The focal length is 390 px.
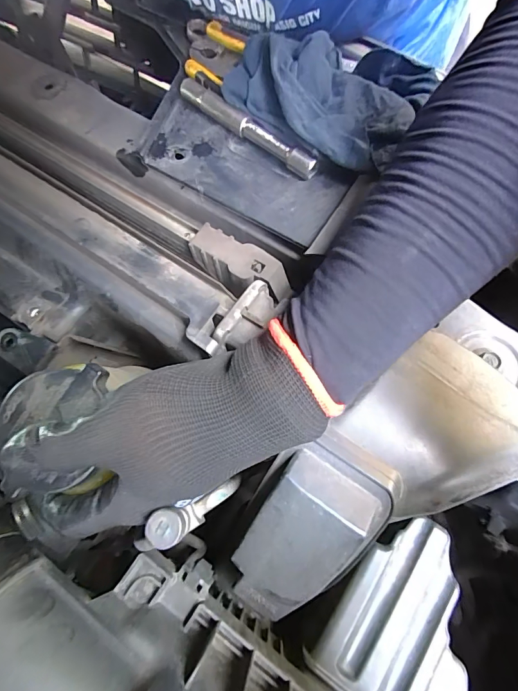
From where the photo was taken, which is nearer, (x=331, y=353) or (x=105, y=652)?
(x=331, y=353)

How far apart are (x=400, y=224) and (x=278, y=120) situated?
0.173 m

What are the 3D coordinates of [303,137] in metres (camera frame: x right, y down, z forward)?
(0.031, -0.146, 0.271)

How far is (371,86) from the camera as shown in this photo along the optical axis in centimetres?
28.8

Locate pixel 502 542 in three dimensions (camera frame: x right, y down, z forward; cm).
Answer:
(20.5, 16.5, 32.2)

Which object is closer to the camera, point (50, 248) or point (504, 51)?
point (504, 51)

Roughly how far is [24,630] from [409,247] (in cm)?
24.7

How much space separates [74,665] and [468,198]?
27.0cm

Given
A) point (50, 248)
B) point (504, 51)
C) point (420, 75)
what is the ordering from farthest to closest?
1. point (420, 75)
2. point (50, 248)
3. point (504, 51)

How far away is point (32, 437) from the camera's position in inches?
7.68

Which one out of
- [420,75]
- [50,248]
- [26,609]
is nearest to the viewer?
[26,609]

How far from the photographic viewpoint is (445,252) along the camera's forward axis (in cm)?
15.9

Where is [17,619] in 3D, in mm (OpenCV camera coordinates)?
(-114, 130, 190)

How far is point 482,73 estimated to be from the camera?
0.159 metres

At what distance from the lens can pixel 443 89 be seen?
0.585 feet

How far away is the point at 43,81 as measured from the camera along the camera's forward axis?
344mm

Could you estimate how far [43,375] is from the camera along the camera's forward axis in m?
0.220

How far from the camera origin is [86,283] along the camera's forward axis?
257 mm

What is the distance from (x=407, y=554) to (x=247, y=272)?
0.761 ft

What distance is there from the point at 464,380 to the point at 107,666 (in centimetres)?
23.2

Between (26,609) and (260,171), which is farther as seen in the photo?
(260,171)

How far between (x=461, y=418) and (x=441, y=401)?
0.013 meters

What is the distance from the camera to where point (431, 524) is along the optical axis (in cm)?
28.8
